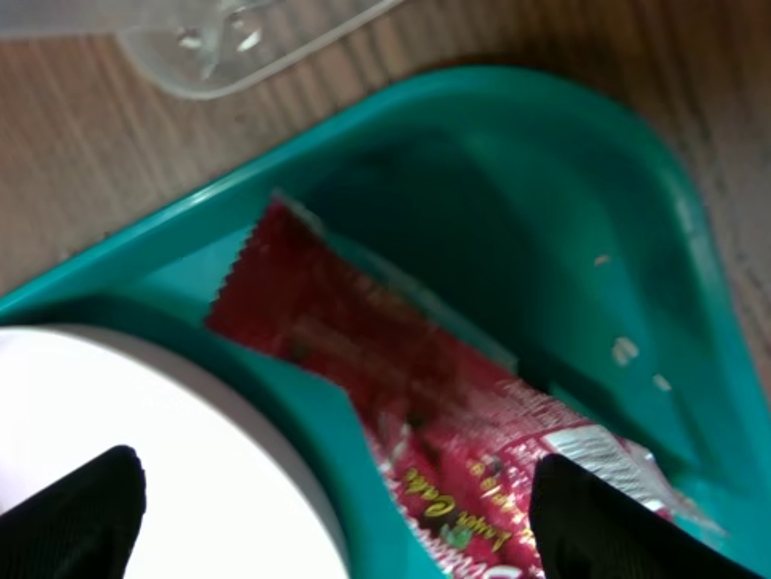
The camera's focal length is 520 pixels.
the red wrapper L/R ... right
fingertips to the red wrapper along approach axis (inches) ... 1.3
